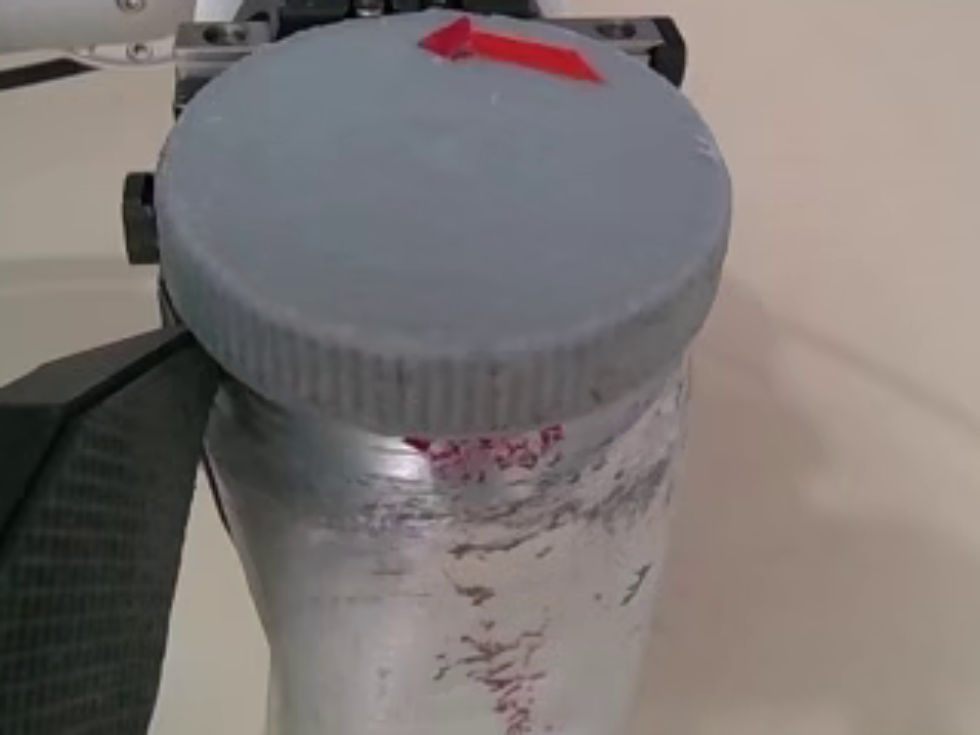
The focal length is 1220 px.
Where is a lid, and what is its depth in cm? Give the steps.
Pixel: (437, 219)
Edge pixels: (158, 222), (726, 222)
Span in pixels = 726 - 158 = 568 px
True span ≈ 4.2 cm
Distance from the camera = focal length · true span / span in pixels = 1220 · 4.2 / 568 = 9.0 cm
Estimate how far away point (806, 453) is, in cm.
32.7
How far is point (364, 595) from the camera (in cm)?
10.0
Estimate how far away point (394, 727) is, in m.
0.111
